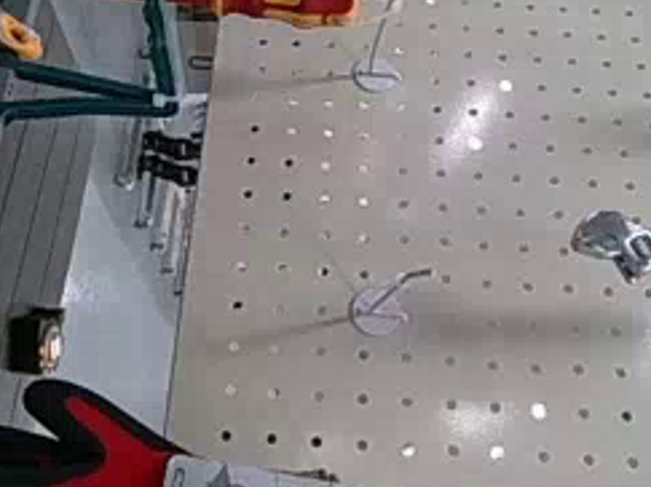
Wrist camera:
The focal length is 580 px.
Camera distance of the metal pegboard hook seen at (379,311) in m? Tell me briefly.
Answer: Roughly 0.401 metres.
